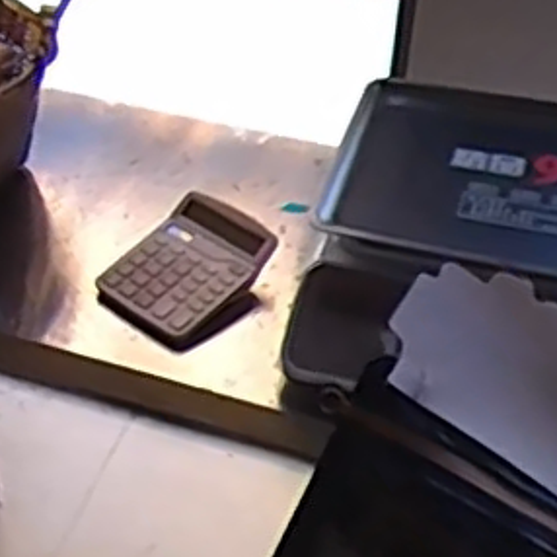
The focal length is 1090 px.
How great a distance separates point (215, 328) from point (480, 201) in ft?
0.867

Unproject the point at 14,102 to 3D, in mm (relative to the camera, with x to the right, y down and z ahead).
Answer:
(-251, -168, 1020)

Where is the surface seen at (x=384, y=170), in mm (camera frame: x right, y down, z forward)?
(96, -98, 1004)

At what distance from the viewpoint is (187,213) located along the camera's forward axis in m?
1.078

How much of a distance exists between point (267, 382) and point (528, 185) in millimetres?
291

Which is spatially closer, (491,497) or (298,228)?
(491,497)

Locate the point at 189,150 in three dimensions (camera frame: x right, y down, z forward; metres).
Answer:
(-0.098, -0.141, 1.202)

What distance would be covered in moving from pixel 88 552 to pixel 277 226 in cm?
102.1

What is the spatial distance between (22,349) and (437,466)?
65.1 centimetres

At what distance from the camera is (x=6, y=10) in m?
1.095

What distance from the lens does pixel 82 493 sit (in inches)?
76.44

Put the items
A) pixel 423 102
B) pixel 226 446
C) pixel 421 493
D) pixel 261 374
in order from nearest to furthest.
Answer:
pixel 421 493
pixel 261 374
pixel 423 102
pixel 226 446

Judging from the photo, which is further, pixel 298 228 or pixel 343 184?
pixel 298 228

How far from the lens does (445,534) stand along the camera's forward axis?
16.62 inches

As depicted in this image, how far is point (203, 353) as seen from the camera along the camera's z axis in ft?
3.237

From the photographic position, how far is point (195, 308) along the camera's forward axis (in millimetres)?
992

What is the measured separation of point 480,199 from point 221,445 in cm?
104.4

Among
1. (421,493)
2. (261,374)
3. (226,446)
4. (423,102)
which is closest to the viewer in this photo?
(421,493)

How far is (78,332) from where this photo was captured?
1010 mm

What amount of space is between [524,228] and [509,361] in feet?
1.713

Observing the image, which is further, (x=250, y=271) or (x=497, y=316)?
(x=250, y=271)

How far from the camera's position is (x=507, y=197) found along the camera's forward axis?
97.7 centimetres

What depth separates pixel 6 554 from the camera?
6.266ft
